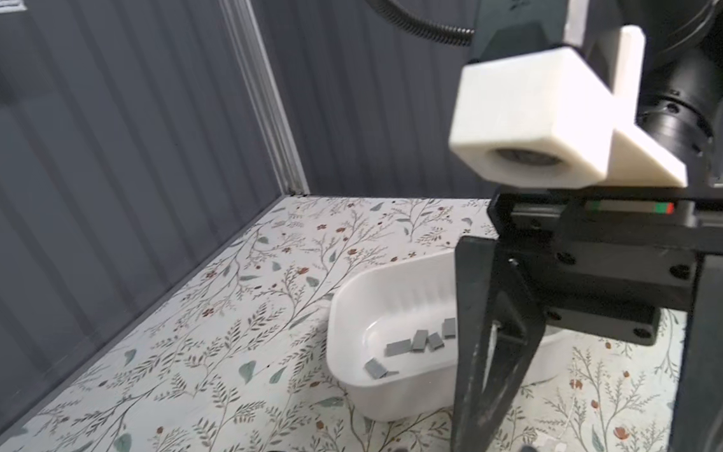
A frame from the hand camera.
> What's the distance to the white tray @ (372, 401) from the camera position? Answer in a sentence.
The depth is 37.8 centimetres.
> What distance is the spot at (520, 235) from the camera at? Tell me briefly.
Maybe 17.2 centimetres.
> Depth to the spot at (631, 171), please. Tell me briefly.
Depth: 12.3 centimetres.
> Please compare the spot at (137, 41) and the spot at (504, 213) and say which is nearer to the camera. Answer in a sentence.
The nearer one is the spot at (504, 213).
